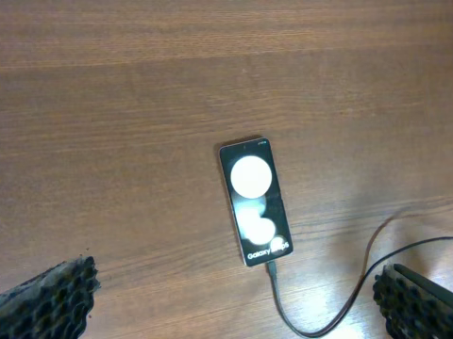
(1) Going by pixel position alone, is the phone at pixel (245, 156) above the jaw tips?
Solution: Yes.
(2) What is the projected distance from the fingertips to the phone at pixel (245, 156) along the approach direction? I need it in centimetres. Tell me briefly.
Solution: 30.4 cm.
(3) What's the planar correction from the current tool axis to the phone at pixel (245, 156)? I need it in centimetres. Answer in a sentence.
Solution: Aligning the claw with the phone at pixel (245, 156) in the gripper's frame takes 0.3 cm to the right and 9.1 cm down.
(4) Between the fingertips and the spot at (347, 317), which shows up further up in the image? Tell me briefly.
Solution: In the image, the fingertips appear further up.
